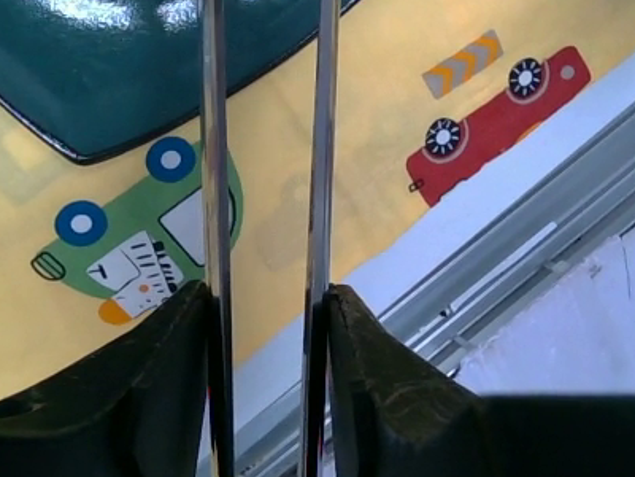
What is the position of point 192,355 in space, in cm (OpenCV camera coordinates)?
(-2.3, 2.1, 11.4)

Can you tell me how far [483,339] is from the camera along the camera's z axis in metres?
0.335

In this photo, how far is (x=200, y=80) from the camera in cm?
21.6

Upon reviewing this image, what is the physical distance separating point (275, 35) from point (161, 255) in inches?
3.90

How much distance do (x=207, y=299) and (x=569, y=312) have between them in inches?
10.49

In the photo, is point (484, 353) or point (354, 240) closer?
point (354, 240)

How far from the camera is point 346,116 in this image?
0.869 ft

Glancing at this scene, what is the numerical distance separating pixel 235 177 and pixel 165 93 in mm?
53

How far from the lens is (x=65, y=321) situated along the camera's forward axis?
249 mm

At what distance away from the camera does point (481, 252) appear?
333mm

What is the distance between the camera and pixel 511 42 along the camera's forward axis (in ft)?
0.928

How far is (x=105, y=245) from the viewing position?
0.245 metres

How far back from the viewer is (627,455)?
33 mm

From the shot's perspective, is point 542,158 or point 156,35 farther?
point 542,158

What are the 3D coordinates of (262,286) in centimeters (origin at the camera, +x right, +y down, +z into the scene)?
(-2.4, 2.1, 27.7)

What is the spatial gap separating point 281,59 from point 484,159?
0.397 ft

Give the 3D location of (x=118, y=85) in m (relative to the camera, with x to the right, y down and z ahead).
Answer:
(-0.067, -0.051, 0.205)

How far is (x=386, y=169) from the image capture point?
28.0cm

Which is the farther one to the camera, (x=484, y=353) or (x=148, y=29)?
(x=484, y=353)

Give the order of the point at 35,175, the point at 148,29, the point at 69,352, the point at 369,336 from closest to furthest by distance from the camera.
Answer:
the point at 369,336 → the point at 148,29 → the point at 35,175 → the point at 69,352

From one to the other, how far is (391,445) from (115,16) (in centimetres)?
19.4

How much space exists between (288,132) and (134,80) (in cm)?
7.1

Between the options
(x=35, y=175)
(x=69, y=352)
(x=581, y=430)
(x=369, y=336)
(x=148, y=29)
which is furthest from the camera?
(x=69, y=352)
